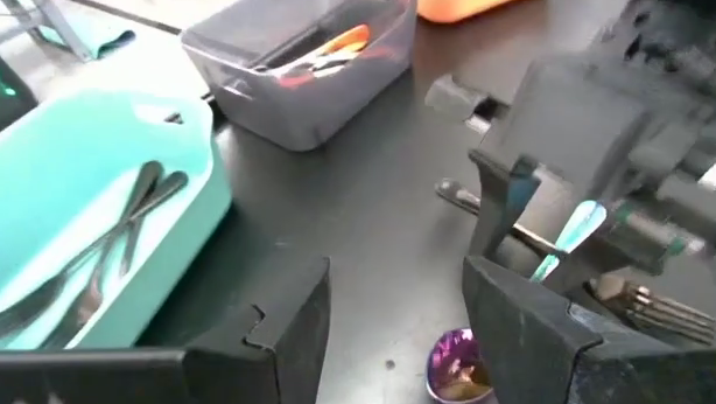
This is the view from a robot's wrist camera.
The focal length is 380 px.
what depth is point (365,34) at
In metres, please. Use a full sentence. Along the camera's viewing axis, point (365,34) is 0.420 m out.
Distance of point (26,199) relative to point (365,34)? In metres, please. Use a full sentence. The distance of point (365,34) from point (26,199) is about 0.342 m.
Determine whether point (308,263) is located at a distance greater than 0.2 m from the camera. yes
How far would I have to move to get from point (308,263) to point (516,64) in a straight line? In metres, please. Use a full sentence. Taking depth into account, point (308,263) and point (516,64) are 0.291 m apart.
Could you estimate how far point (372,32) is from the camera? In metres, please. Use a full sentence. The distance between the lens and point (372,32) is 0.417 m.
Give the 3D distance separating point (110,76) and point (81,199). In metres, please. Use a full sentence. The direct distance between point (110,76) and point (81,199) works out to 2.455 m.
